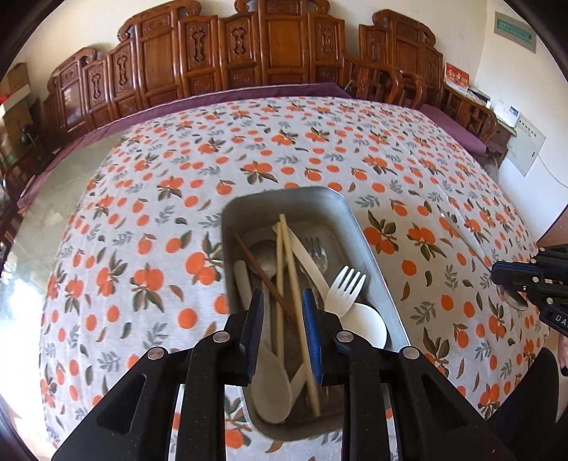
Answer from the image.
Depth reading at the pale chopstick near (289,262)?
20.4 cm
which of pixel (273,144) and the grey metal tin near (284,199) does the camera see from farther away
pixel (273,144)
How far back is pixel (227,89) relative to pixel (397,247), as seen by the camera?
72.4 cm
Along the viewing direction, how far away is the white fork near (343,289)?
18.5 cm
